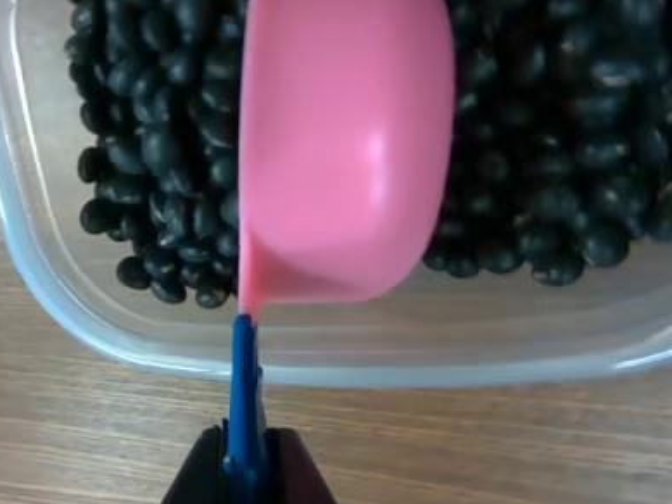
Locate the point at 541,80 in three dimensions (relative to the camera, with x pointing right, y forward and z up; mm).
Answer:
(41, 120, 35)

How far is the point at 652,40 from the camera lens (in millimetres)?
114

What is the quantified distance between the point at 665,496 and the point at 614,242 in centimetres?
11.8

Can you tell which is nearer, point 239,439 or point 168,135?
point 239,439

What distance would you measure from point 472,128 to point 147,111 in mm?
72

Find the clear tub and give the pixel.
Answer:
(16, 252)

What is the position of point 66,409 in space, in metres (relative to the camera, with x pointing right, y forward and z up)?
(-0.116, 0.228, -0.069)

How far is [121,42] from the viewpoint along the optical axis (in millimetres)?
117

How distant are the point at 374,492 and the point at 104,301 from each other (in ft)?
0.43

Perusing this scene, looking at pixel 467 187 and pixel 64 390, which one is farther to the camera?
pixel 64 390

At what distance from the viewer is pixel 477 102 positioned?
0.418 ft

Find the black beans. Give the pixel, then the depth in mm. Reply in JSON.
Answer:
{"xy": [137, 147], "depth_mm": 124}

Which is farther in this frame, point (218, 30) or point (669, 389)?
point (669, 389)

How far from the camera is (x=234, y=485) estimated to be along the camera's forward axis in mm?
74

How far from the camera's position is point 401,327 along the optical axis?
192mm

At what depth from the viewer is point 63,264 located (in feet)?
0.42

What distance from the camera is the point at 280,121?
97mm

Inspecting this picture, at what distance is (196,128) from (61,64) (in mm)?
44

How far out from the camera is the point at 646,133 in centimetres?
11.6
